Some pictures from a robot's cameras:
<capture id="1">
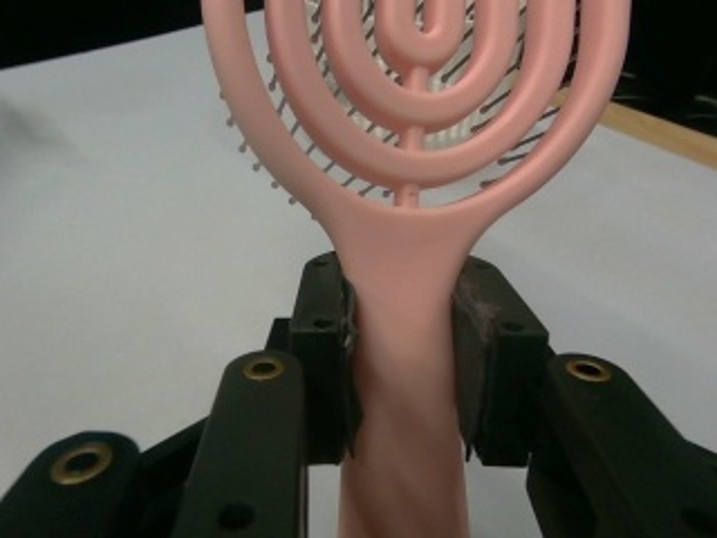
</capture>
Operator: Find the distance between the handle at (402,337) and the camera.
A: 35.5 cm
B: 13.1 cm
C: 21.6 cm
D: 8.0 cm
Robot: D
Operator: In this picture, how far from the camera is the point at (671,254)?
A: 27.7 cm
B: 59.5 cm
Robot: A
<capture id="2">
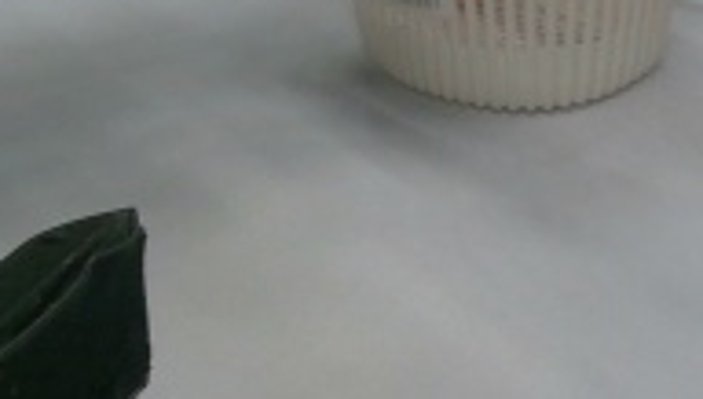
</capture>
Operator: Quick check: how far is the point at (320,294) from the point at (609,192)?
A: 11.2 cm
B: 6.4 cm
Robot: A
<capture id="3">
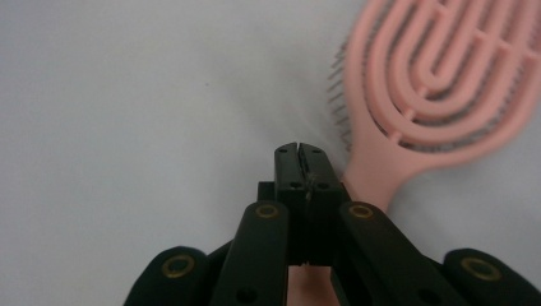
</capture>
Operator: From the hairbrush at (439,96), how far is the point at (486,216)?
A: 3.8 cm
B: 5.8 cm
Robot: B
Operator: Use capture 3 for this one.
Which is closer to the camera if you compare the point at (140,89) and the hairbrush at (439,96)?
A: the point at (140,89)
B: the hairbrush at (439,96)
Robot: B
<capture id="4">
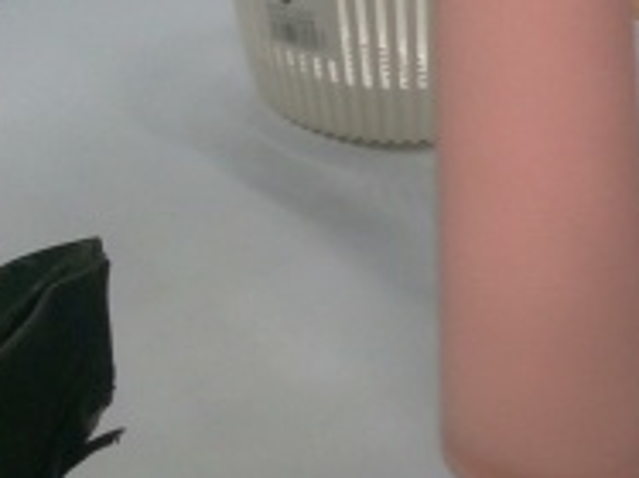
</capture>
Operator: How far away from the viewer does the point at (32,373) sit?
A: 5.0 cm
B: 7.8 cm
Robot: B
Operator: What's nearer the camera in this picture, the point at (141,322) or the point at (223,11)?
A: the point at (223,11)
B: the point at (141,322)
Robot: B
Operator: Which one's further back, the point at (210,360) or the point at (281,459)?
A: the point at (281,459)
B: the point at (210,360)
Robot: B
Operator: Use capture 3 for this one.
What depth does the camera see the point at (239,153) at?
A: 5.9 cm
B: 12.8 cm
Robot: B
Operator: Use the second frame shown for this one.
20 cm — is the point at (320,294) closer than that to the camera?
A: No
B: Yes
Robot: A
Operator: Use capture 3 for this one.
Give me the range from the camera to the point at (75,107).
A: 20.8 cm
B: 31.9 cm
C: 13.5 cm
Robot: C
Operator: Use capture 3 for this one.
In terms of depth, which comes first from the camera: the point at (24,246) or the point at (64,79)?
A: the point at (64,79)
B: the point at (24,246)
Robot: B
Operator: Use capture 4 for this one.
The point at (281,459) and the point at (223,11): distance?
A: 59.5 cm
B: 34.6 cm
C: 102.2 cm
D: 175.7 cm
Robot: B
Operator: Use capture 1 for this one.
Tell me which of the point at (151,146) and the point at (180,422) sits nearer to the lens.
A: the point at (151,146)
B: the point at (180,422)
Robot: B
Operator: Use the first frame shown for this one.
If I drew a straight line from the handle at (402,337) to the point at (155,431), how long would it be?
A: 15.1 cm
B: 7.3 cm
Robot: A
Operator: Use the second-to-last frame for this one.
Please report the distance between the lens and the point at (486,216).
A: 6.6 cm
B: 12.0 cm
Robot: B
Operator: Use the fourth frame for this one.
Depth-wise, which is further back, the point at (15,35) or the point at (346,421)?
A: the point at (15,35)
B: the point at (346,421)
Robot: A
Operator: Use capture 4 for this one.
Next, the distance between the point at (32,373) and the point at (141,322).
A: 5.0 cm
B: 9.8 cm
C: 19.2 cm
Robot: C
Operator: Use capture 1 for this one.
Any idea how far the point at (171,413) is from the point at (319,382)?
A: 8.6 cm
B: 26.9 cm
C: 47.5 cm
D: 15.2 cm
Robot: D
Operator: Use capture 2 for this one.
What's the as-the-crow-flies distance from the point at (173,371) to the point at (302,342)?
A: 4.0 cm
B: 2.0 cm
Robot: A
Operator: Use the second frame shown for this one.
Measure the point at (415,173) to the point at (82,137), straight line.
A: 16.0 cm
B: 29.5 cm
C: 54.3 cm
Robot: A
